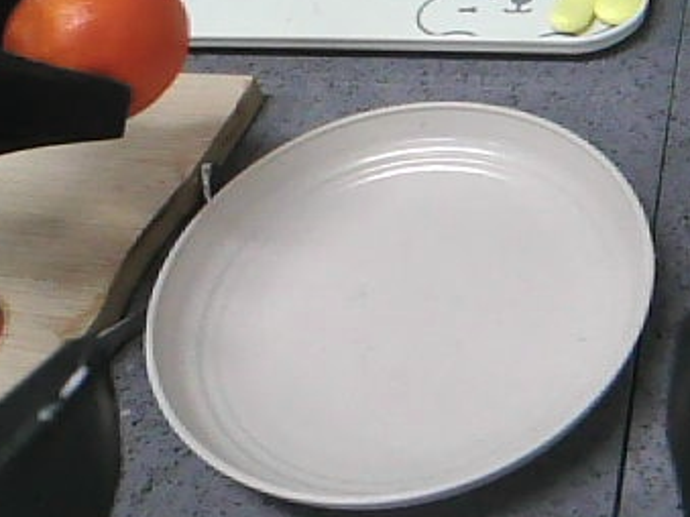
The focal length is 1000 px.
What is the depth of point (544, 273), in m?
0.393
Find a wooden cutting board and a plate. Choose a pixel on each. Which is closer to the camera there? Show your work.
Wooden cutting board: pixel (58, 228), depth ≈ 46.6 cm
Plate: pixel (412, 296), depth ≈ 40.2 cm
Compare the depths: 40.2 < 46.6
Answer: plate
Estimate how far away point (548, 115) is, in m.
0.475
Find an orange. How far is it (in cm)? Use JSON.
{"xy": [98, 15], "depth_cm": 37.2}
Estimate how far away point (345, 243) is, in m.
0.435
